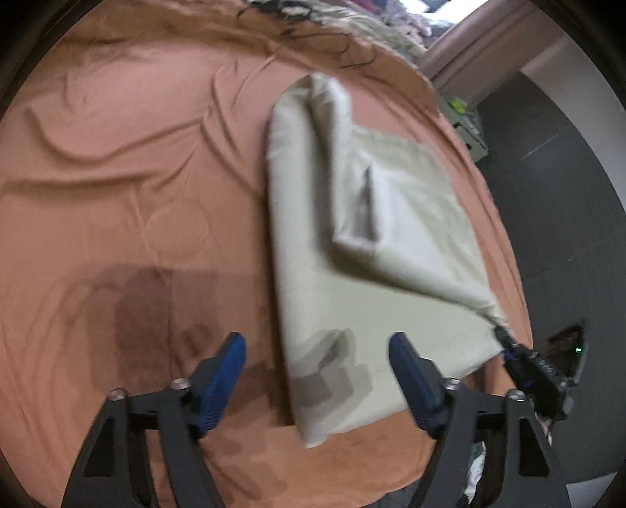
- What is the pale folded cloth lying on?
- A wrinkled orange-brown sheet
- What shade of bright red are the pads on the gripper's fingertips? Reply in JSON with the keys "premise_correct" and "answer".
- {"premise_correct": false, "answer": "The fingertip pads are blue, not bright red."}
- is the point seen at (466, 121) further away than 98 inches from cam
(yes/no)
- No
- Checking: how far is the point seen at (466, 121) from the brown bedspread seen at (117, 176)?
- I'd say 68.4 inches.
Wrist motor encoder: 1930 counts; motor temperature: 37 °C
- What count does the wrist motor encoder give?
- The wrist motor encoder reads 1930 counts.
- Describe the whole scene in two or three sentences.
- A pale, partly folded cloth is spread over a wrinkled orange-brown sheet, with black gripper fingers reaching in from the bottom. Another dark gripper or device is at the cloth's right edge. Dark grey flooring shows on the right, and there is some clutter and a dark cord at the top.
